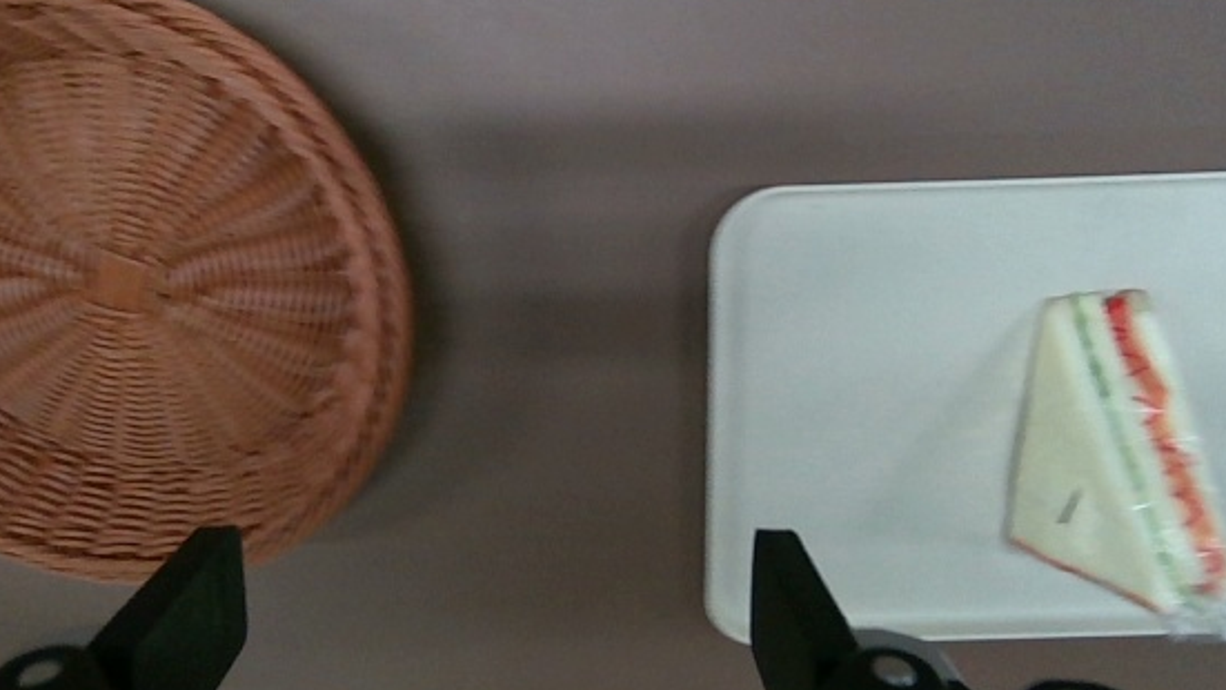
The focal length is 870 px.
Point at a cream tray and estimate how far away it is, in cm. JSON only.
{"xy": [853, 388], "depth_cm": 44.7}
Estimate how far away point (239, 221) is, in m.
0.409
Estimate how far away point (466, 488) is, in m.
0.470
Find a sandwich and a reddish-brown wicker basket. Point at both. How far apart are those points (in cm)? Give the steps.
Sandwich: pixel (1120, 455), depth ≈ 38.6 cm
Reddish-brown wicker basket: pixel (121, 277), depth ≈ 42.1 cm
Difference across the image ≈ 47.4 cm
Depth difference = 42.1 - 38.6 = 3.5 cm
Total distance = √(difference across the image² + depth difference²) = √(47.4² + 3.5²) = 47.5 cm
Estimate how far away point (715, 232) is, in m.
0.424
